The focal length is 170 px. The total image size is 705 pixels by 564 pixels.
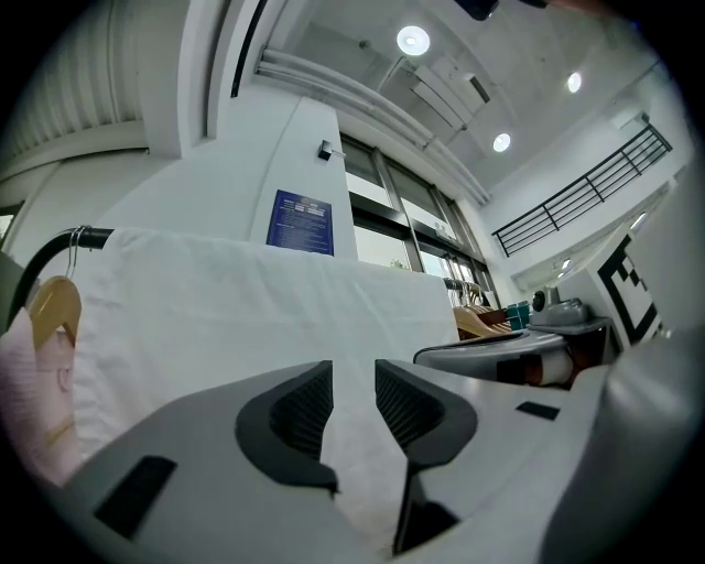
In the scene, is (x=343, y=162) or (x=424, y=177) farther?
(x=424, y=177)

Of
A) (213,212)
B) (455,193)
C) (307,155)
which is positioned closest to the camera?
(213,212)

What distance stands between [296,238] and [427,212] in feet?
9.67

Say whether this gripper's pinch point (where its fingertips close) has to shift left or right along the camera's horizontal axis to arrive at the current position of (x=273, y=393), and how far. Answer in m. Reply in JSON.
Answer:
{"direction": "left", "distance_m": 0.044}

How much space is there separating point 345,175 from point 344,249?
2.249 feet

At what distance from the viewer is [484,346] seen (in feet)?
0.30

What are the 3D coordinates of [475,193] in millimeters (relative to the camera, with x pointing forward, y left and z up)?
(3788, -3477, 2505)

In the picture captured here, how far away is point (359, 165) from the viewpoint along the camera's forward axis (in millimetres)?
2270

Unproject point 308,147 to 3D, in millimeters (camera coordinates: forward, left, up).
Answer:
(1046, 335, 1024)

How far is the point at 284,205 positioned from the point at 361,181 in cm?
165.4

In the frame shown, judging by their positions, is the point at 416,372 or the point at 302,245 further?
the point at 302,245

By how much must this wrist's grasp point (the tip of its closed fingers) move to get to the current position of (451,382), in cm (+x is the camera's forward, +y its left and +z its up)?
(-4.4, -3.9, 0.4)

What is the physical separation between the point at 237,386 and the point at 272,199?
85.1cm

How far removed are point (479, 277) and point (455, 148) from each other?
129.73 inches

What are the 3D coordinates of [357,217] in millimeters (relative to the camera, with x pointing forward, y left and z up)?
(1506, -42, 599)

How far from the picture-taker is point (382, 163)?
2290mm

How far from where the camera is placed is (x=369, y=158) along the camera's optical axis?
100.85 inches

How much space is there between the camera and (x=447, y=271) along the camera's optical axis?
2.08 meters

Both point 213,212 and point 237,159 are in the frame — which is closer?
point 213,212

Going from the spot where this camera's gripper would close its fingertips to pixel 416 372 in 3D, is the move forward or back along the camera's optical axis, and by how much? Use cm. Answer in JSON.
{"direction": "back", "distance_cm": 2.6}

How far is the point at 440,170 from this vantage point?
3145 mm

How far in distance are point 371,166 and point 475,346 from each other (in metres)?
3.08

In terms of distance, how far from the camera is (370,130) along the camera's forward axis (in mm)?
2307

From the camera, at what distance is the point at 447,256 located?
7.018 feet

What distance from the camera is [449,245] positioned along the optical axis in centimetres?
221.3

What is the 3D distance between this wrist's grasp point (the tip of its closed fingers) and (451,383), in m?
0.06

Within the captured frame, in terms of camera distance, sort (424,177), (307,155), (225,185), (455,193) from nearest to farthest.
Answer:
(225,185)
(307,155)
(424,177)
(455,193)
